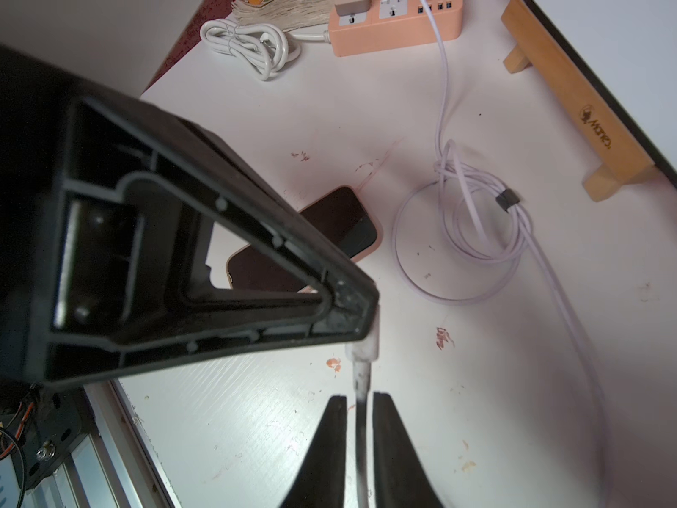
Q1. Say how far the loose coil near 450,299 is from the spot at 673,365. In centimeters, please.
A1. 15

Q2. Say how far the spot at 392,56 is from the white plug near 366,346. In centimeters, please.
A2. 37

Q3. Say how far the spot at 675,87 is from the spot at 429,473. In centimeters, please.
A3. 29

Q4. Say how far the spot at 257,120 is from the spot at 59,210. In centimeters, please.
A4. 35

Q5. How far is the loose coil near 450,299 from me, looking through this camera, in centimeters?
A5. 24

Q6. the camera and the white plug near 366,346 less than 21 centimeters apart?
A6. Yes.

